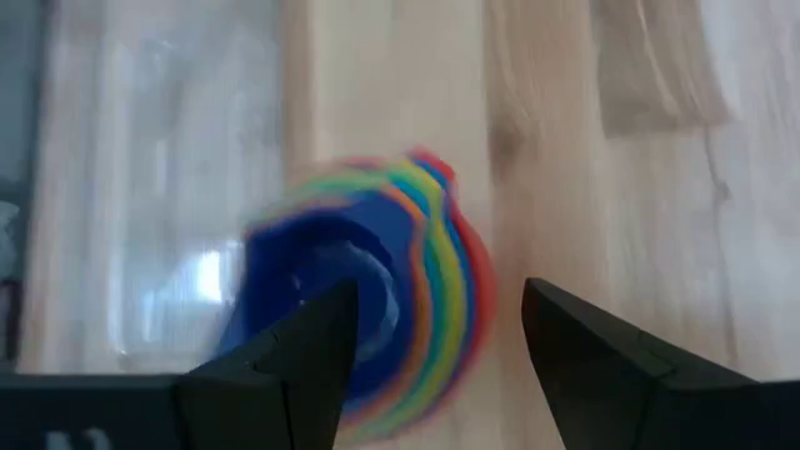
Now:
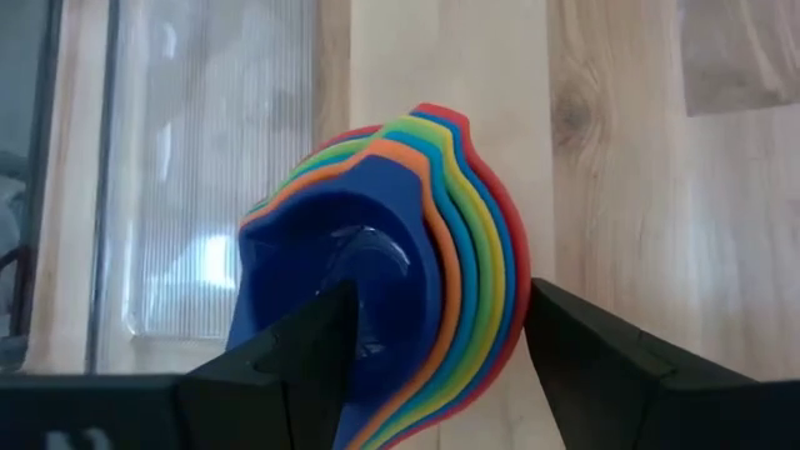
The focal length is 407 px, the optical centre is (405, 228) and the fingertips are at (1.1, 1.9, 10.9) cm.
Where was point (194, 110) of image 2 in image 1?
[178, 134]
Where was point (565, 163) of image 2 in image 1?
[502, 185]
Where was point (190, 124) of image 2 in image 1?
[174, 147]
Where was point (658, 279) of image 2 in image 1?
[586, 285]
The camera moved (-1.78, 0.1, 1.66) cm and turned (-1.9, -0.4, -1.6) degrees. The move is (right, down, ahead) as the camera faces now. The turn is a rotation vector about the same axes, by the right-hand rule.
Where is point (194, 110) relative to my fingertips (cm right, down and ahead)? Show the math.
In image 1: (178, 134)
Lens distortion: small, but the point shifts too little to triangulate reliably
Estimated depth ≈ 22.9 cm
Right of the camera = (x − centre x) × depth / focal length = (194 − 405) × 22.9 / 407 = -11.9 cm
Down from the camera = (y − centre y) × depth / focal length = (110 − 228) × 22.9 / 407 = -6.6 cm
Offset = (right, down, depth) − fingertips = (-11.9, -6.6, 22.9) − (1.1, 1.9, 10.9) = (-13.0, -8.5, 12.0) cm
Between the fingers? no
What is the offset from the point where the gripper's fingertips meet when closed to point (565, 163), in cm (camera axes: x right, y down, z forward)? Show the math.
In image 1: (502, 185)
Lens distortion: small
Corrected for the turn = (502, 185) rotated by (1.9, 0.4, 1.6) degrees = (507, 174)
Disparity in x = 507 − 565 = -58 px
Pixels from centre = 507 − 405 = 102 px
Depth = (focal length × move right − pixels from centre × move ahead) / disparity = (407 × (-1.78) − 102 × 1.66) / (-58) = (-724.46 − 169.32) / (-58) = -893.78 / (-58) = 15.4 cm
Right of the camera = (x − centre x) × depth / focal length = (565 − 405) × 15.4 / 407 = 6.1 cm
Down from the camera = (y − centre y) × depth / focal length = (163 − 228) × 15.4 / 407 = -2.5 cm
Offset = (right, down, depth) − fingertips = (6.1, -2.5, 15.4) − (1.1, 1.9, 10.9) = (5.0, -4.4, 4.5) cm
Between the fingers? no
